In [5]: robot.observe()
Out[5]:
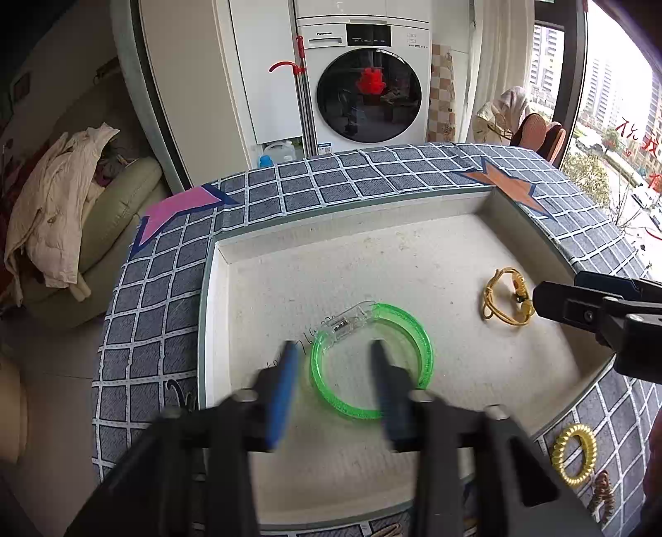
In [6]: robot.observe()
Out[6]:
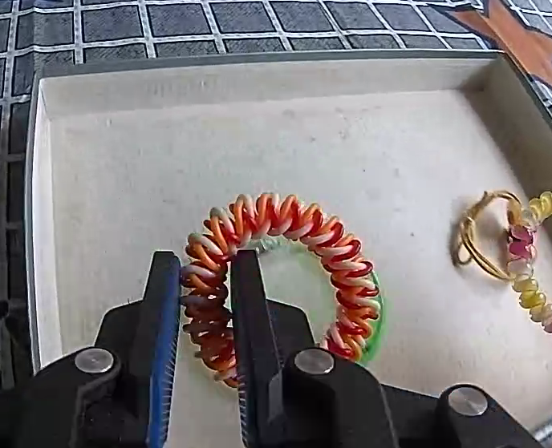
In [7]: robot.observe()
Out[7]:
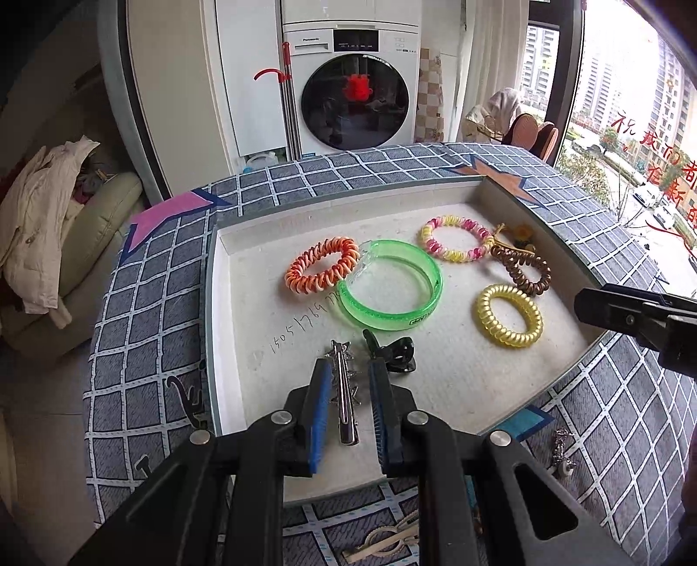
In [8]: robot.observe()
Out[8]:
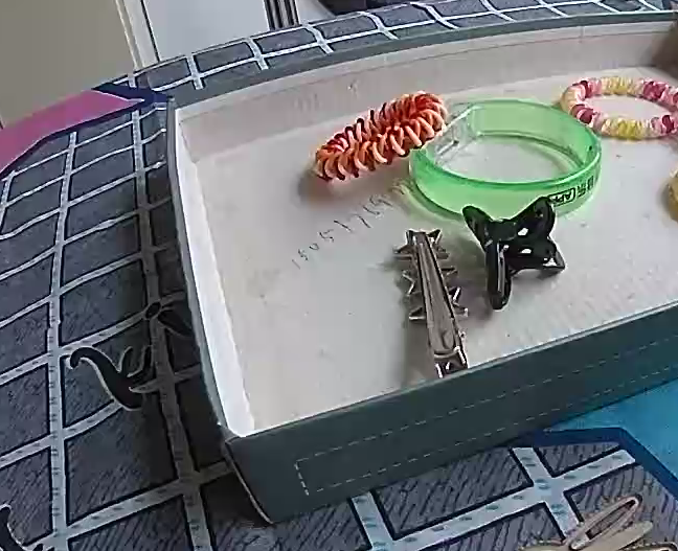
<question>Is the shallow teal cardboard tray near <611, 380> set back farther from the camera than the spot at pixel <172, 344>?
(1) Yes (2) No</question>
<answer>2</answer>
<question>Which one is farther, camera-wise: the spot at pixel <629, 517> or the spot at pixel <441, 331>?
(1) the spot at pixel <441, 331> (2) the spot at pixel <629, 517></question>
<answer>1</answer>
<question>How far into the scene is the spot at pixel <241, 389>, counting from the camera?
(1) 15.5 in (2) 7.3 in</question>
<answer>2</answer>
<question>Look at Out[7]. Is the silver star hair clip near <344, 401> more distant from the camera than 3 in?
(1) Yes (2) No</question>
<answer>1</answer>
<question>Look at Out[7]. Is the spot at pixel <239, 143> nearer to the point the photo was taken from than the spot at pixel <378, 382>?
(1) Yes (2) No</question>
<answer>2</answer>
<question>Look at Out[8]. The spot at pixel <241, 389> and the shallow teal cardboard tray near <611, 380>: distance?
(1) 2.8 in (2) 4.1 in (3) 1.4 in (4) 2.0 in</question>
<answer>2</answer>
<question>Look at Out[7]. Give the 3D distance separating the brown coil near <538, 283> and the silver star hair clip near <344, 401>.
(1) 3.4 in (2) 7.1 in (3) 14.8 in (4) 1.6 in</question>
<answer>2</answer>
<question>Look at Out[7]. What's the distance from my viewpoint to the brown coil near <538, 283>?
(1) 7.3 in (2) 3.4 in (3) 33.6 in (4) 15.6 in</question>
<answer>1</answer>
